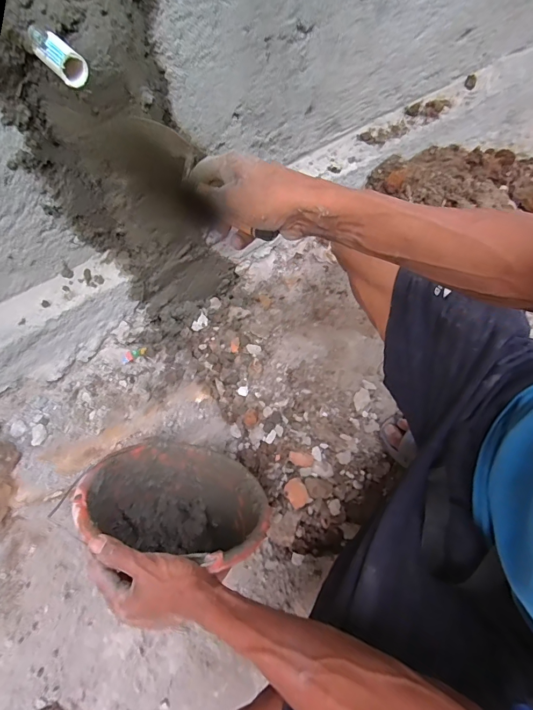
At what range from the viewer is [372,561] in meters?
0.405

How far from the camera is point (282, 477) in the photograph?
69.5 cm

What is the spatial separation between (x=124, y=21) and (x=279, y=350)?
1.775ft

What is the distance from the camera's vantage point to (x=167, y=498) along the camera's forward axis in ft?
2.080

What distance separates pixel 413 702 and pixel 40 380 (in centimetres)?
66.7

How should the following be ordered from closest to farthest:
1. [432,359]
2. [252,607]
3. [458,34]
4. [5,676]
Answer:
1. [252,607]
2. [432,359]
3. [5,676]
4. [458,34]

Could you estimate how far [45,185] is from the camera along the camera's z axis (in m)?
0.489

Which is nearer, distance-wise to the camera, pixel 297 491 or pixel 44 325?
pixel 44 325

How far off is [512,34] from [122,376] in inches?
42.47

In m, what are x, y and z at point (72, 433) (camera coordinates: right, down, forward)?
(-0.339, 0.138, 0.668)

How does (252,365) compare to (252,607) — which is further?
(252,365)

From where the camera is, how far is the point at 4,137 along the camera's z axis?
42.5cm

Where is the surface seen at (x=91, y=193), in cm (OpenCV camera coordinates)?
(-24.0, -22.2, 52.3)

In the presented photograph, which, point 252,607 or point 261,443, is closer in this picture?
point 252,607

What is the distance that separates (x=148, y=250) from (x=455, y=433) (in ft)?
1.701

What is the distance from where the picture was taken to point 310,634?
1.098 ft

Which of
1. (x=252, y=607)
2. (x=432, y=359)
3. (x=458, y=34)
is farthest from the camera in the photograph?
(x=458, y=34)

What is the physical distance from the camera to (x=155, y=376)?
72.8cm

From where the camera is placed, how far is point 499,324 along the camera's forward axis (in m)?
0.484

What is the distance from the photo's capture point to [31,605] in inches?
23.56

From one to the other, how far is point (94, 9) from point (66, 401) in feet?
1.822

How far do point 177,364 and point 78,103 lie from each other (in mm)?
437

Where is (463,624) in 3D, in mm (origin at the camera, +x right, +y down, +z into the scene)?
(188, 256, 363)
